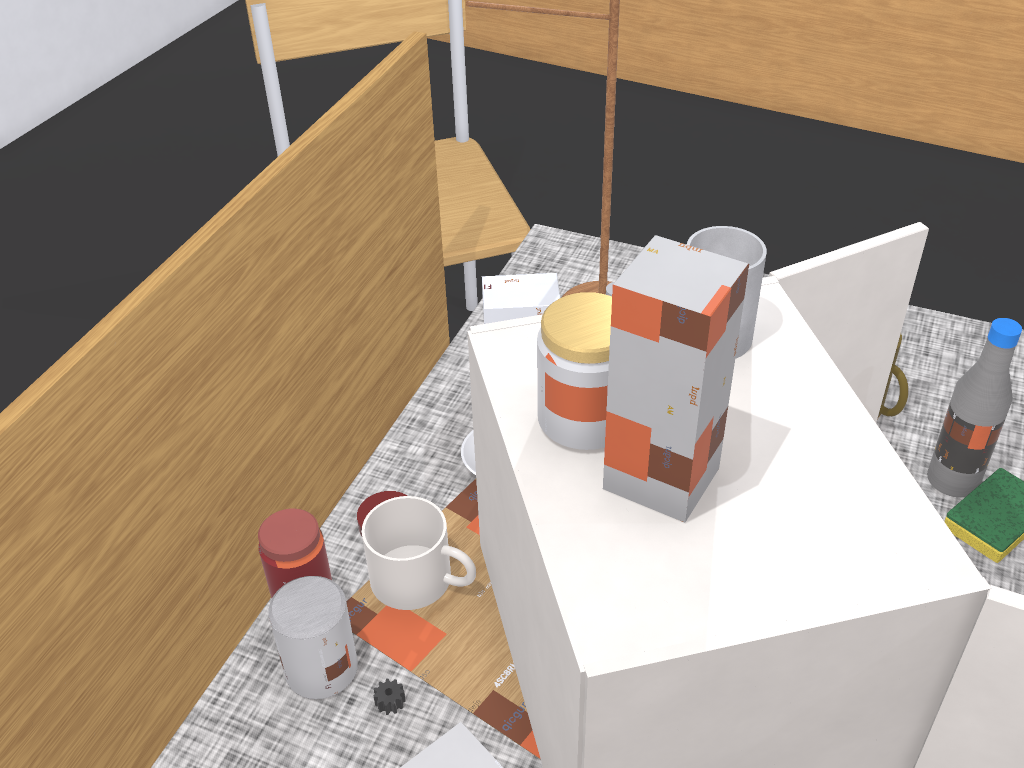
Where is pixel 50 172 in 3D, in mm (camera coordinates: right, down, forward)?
(-1328, -608, 3243)

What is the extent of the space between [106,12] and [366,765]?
10.314 ft

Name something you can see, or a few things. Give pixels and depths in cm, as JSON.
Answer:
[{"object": "gear", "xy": [389, 696], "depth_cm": 110.9}, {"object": "mug", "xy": [408, 538], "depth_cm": 125.8}]

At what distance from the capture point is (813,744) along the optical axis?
0.92 m

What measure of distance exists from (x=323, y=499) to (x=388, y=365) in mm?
241

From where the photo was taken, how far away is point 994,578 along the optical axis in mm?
1222

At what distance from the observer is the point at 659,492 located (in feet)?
2.87

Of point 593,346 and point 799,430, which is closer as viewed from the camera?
point 593,346

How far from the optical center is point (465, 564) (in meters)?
1.17

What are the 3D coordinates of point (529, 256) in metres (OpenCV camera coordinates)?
(0.026, -0.190, 1.682)

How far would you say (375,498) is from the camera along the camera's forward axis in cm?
130.1

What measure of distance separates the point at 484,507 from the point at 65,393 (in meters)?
0.43

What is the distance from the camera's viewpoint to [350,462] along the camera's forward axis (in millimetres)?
1740

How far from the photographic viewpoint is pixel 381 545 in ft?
4.08

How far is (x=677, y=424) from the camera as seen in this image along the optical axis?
0.82 metres

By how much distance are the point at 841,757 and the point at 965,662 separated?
145mm

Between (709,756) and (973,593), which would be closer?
(973,593)

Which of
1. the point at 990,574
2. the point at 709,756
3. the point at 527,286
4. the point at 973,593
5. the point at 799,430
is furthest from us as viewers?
the point at 527,286
